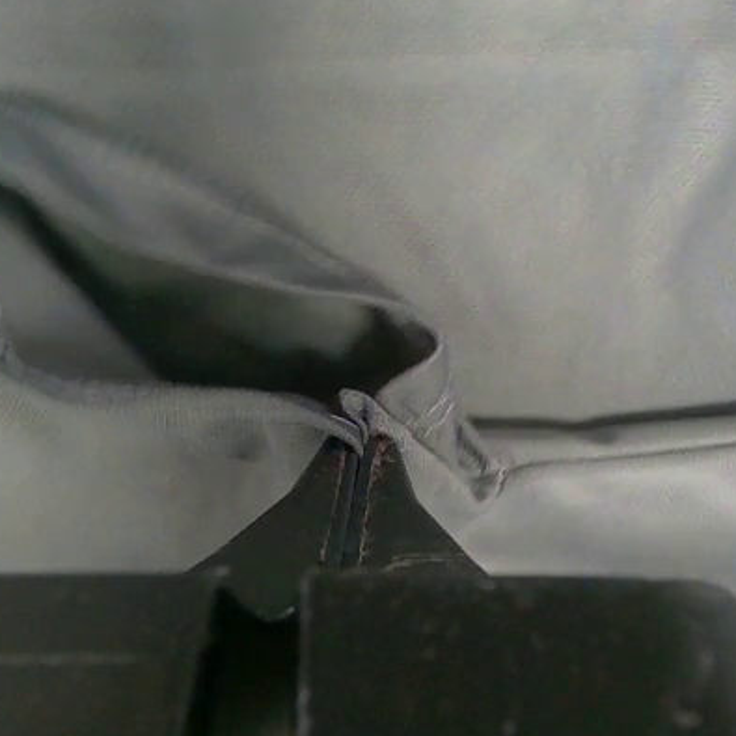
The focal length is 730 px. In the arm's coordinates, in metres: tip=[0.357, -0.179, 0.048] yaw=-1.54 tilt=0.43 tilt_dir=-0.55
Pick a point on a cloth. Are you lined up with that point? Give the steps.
Cloth: pixel (423, 407)
Where the gripper would land: (341, 391)
Gap right in the picture ≈ 0.019 m
Gap up in the picture ≈ -0.006 m
Picture right, in the arm's axes = (cos(yaw), sin(yaw)) = (cos(-1.54), sin(-1.54)) = (0.031, -1.000)
Picture up, in the arm's axes = (-sin(yaw), cos(yaw)) = (1.000, 0.031)
Move = gap right * picture right + gap up * picture up = 0.019 * (0.031, -1.000) + (-0.006) * (1.000, 0.031) = (-0.005, -0.019) m
New position = tip + move = (0.357, -0.179) + (-0.005, -0.019) = (0.352, -0.198) m
Length of the move = sqrt((-0.005)^2 + (-0.019)^2) = 0.01965 m
Lined up (within 0.02 m)? 0.01965 < 0.02, so yes
